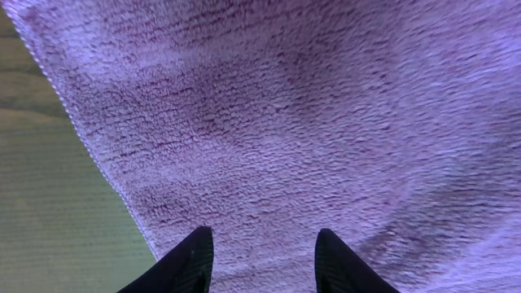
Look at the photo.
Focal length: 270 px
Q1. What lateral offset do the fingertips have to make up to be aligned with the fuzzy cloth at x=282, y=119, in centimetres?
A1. 1.1 centimetres to the right

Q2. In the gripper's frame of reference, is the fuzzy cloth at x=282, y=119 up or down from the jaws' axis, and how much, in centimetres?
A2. 2.7 centimetres up

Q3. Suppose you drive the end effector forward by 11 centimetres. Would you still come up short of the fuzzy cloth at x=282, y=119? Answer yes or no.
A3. no

